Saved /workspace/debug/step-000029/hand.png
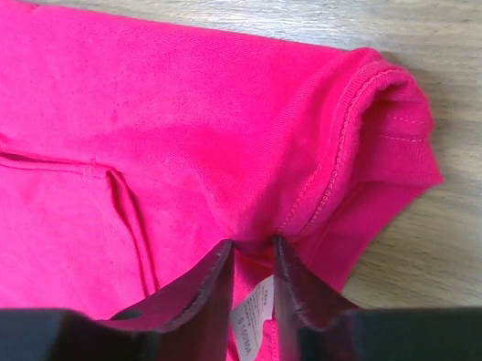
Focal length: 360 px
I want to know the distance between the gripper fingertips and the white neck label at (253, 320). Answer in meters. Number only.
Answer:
0.030
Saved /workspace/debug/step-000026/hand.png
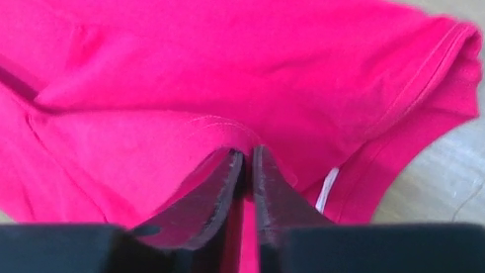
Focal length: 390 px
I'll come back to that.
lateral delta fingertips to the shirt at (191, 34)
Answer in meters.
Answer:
left 0.041
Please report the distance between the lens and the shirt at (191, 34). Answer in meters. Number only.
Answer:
0.256
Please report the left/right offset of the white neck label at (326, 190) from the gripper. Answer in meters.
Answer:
right 0.042
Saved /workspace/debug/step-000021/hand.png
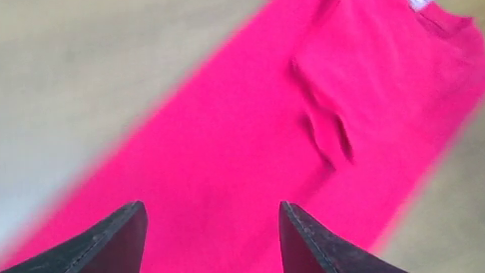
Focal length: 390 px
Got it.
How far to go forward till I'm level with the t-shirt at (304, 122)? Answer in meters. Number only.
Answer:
0.187
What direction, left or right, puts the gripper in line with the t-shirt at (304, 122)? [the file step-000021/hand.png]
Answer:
right
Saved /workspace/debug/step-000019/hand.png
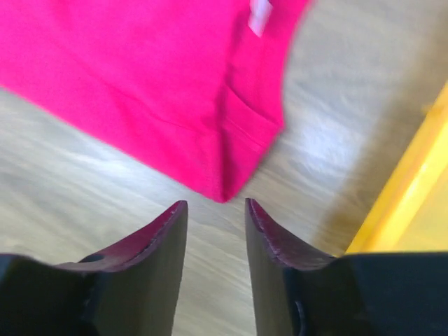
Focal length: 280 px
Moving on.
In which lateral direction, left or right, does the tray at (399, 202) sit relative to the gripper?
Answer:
right
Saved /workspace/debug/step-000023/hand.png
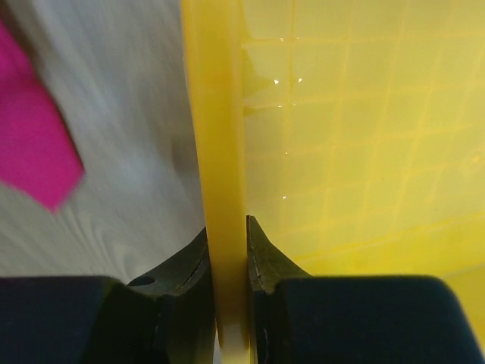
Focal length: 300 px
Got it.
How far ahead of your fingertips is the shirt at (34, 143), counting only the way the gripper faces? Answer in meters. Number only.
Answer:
0.023
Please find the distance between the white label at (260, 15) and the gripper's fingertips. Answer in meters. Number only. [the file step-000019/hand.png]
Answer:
0.147
